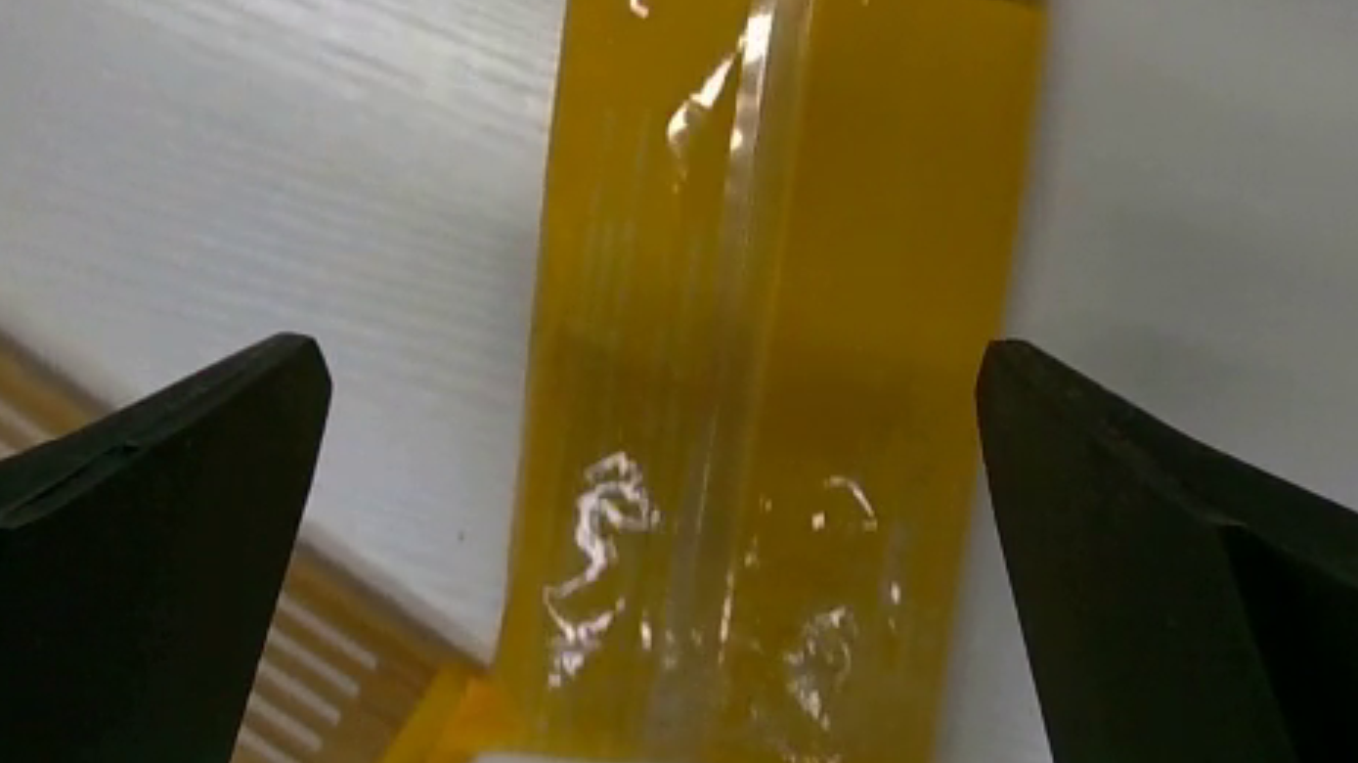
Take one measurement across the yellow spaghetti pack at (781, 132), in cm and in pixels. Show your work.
Actual size ~ 8.2 cm
Opposite edges: (557, 103), (1025, 165)
Apparent size = sqrt((1025 - 557)**2 + (165 - 103)**2) = 472 px
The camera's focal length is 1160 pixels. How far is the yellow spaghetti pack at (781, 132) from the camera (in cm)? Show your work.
Depth = focal length * actual size / apparent size = 1160 * 8.2 / 472 = 20.2 cm
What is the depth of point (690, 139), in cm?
19.3
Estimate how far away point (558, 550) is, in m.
0.203
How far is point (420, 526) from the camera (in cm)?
22.8
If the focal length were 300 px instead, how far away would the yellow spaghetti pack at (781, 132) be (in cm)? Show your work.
Depth = focal length * actual size / apparent size = 300 * 8.2 / 472 = 5.2 cm
